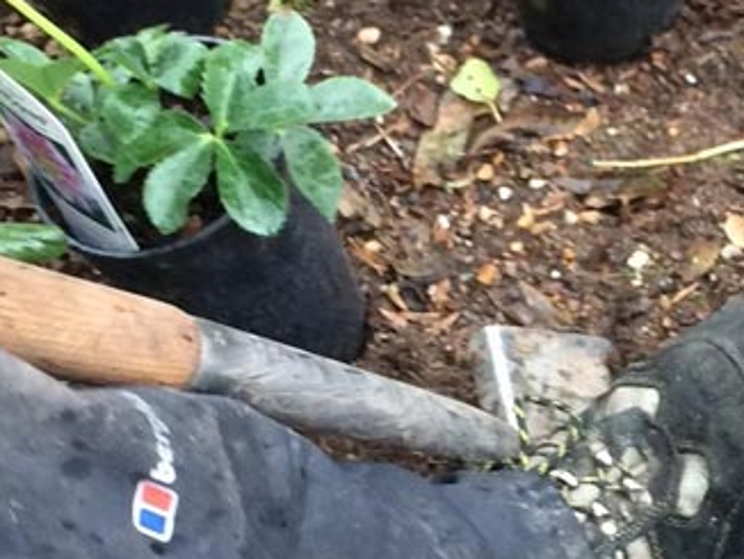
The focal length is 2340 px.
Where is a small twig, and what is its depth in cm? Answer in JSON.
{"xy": [733, 147], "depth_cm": 124.1}
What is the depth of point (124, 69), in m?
1.037
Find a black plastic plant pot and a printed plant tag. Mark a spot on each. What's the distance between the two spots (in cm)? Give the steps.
Black plastic plant pot: at (249, 279), depth ~ 109.5 cm
Printed plant tag: at (51, 158), depth ~ 101.5 cm
Gap across the image ~ 8.6 cm
Depth gap = 109.5 - 101.5 = 8.0 cm
Total distance = sqrt(gap across the image**2 + depth gap**2) = sqrt(8.6**2 + 8.0**2) = 11.7 cm
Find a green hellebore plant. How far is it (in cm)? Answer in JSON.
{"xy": [206, 119], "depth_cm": 106.6}
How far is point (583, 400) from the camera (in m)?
1.164
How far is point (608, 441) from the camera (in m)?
1.129
